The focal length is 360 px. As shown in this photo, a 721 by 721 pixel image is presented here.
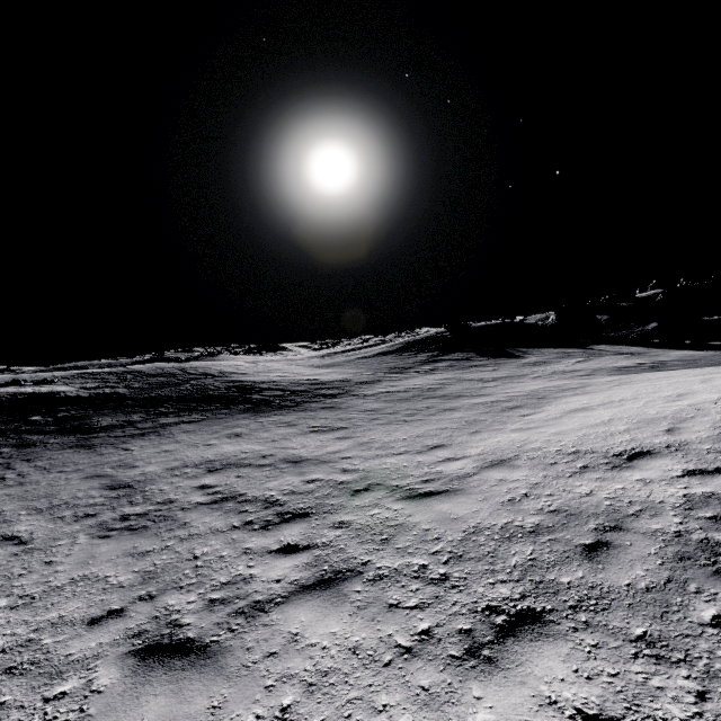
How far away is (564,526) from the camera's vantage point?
444 centimetres

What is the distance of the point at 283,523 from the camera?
629 cm

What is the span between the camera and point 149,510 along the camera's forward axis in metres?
7.59

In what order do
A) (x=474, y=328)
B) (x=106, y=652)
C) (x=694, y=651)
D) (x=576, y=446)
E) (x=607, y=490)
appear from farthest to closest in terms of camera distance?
(x=474, y=328), (x=576, y=446), (x=607, y=490), (x=106, y=652), (x=694, y=651)

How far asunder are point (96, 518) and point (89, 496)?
5.40ft

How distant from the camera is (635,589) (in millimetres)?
3334

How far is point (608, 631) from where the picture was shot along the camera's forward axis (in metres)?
3.02

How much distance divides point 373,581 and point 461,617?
1.16 meters

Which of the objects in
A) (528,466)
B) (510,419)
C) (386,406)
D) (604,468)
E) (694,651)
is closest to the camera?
(694,651)

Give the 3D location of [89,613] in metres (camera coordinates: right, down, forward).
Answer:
(-3.44, 3.21, 4.58)

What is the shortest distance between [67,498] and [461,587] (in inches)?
376

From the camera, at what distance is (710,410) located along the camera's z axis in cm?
703

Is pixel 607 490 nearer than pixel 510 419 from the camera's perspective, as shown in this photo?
Yes

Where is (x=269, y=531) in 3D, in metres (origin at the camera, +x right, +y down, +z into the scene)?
(-1.53, 2.87, 6.07)

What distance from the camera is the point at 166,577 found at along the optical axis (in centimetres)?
514

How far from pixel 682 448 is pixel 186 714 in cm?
728

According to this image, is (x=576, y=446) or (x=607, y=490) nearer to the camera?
(x=607, y=490)

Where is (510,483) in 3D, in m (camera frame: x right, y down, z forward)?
(2.49, 2.05, 5.98)

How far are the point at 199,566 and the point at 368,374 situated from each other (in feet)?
61.3

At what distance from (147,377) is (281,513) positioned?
22.9m

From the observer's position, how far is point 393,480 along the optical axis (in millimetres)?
7422

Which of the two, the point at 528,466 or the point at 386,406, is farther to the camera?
the point at 386,406

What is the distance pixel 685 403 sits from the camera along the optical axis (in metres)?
7.78
